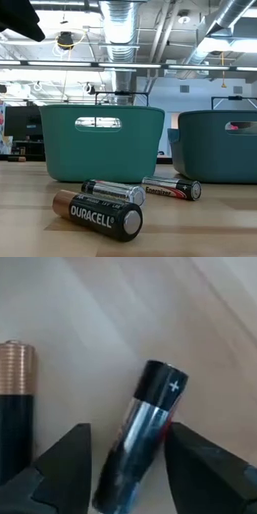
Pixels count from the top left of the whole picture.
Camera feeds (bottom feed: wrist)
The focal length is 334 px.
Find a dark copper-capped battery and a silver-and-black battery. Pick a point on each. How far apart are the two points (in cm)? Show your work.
Dark copper-capped battery: pixel (12, 417), depth ≈ 10.1 cm
Silver-and-black battery: pixel (145, 405), depth ≈ 10.2 cm
Difference across the image ≈ 4.1 cm
Depth difference = 10.2 - 10.1 = 0.1 cm
Total distance = √(difference across the image² + depth difference²) = √(4.1² + 0.1²) = 4.1 cm
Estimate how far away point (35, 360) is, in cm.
10.9
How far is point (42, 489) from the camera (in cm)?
6.5
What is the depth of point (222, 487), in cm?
6.7
